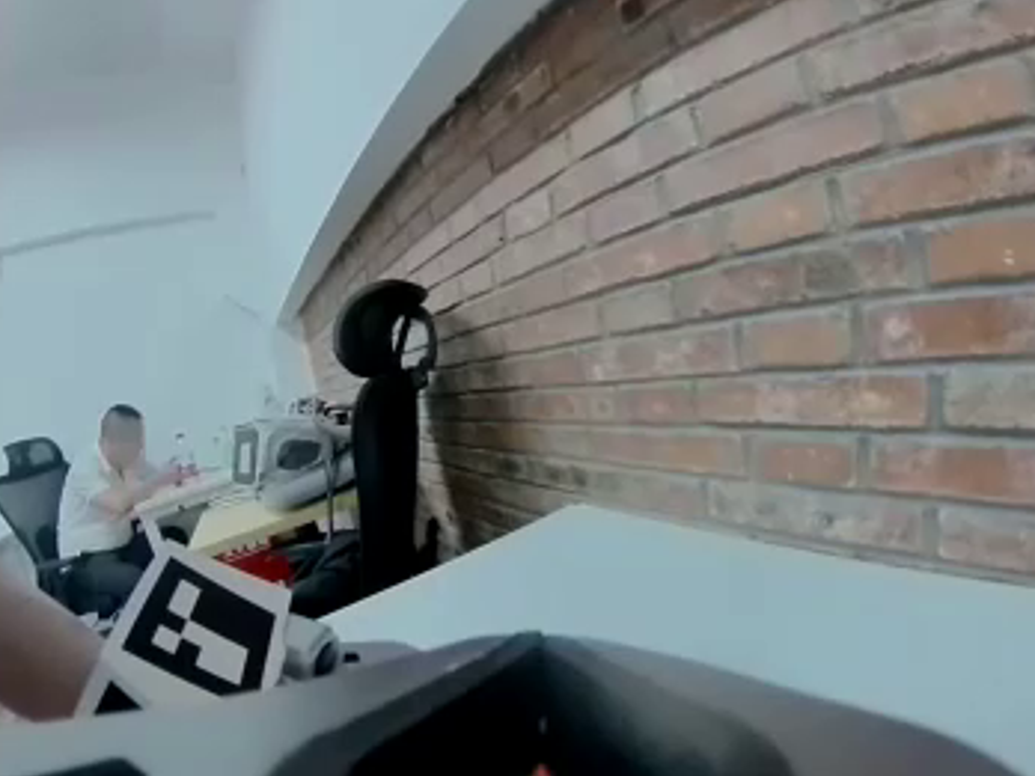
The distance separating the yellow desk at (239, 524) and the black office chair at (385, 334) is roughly 28.5 inches.
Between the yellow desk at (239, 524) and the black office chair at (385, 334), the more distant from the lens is the yellow desk.
